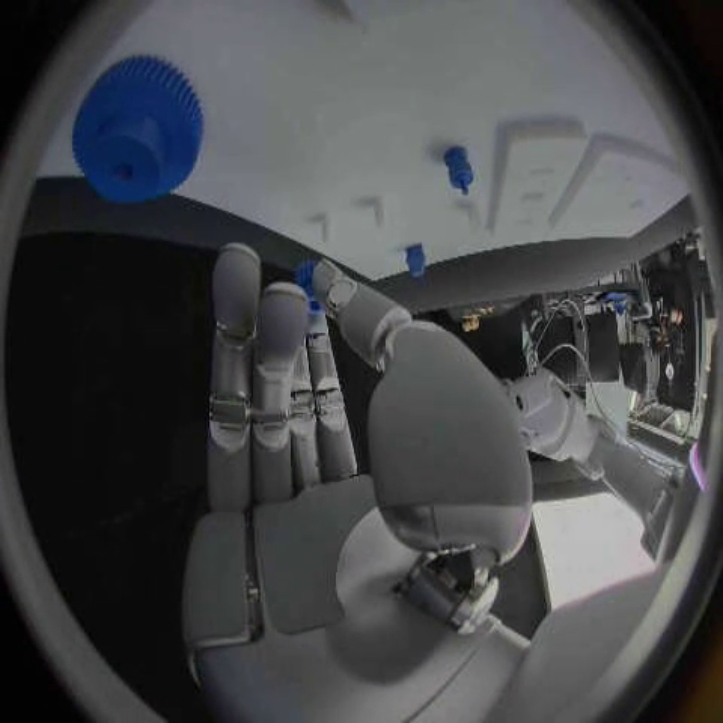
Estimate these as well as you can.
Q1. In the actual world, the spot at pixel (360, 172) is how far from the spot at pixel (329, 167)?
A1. Around 1.9cm

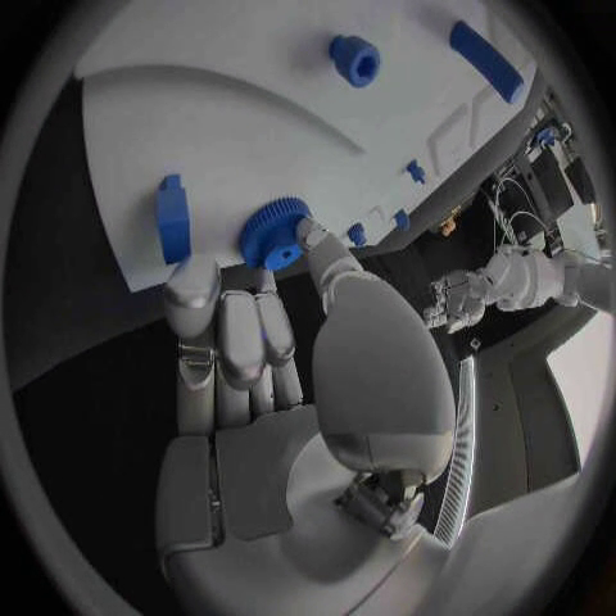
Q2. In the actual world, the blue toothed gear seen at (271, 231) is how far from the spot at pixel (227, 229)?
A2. Around 3.0cm

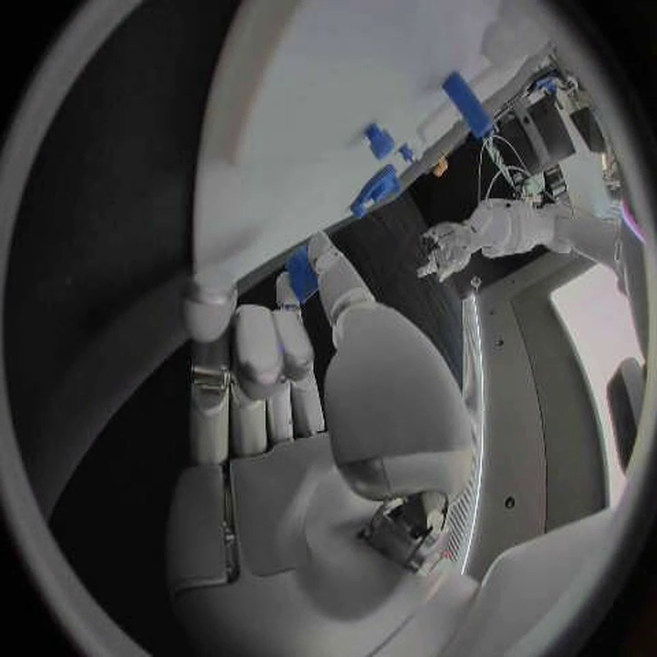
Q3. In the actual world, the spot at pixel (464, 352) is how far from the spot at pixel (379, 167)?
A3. Around 214.1cm

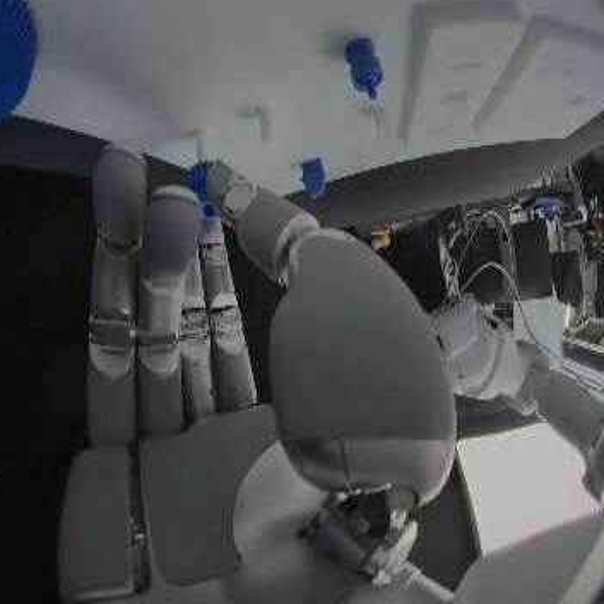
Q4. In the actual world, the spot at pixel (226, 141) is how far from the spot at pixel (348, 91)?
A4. Around 8.2cm

